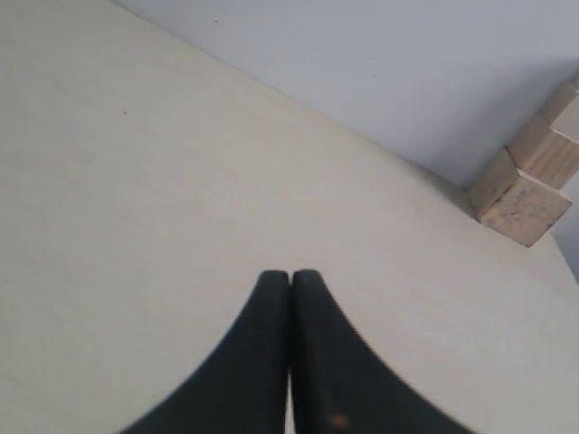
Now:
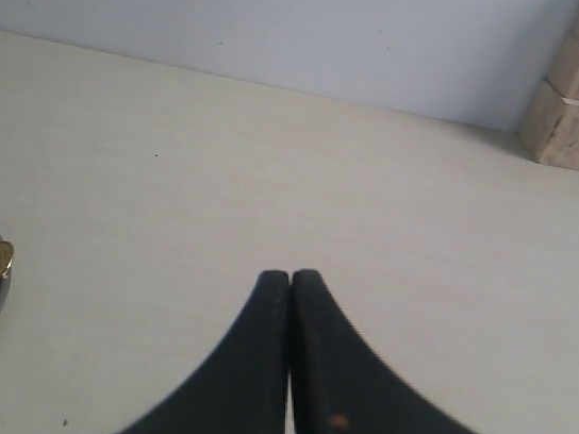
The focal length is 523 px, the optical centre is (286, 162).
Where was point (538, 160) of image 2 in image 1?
[479, 219]
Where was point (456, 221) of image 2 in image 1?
[395, 257]
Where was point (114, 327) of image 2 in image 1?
[45, 275]
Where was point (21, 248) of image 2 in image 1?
out of view
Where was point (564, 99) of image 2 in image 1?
[519, 171]
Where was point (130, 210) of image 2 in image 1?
[87, 161]
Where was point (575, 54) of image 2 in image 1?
[539, 133]
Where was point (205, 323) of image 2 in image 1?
[139, 295]
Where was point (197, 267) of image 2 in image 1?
[142, 237]
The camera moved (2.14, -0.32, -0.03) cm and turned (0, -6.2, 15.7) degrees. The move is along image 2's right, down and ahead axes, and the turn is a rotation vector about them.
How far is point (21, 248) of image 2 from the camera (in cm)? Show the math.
In image 1: out of view, so can't triangulate
Estimated depth ≈ 37.1 cm
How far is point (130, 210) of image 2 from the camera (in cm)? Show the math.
In image 1: (87, 161)
Lens distortion: small
With the camera's turn undone = (87, 161) rotated by (0, 6.2, -15.7) degrees = (156, 206)
Shift in x = 156 - 130 = 26 px
Pixels from centre = 156 - 286 = -130 px
Depth = (focal length × move right - pixels from centre × move ahead) / shift = (523 × 2.14 - (-130) × (-0.03)) / 26 = (1119.22 - 3.9) / 26 = 1115.32 / 26 = 42.9 cm
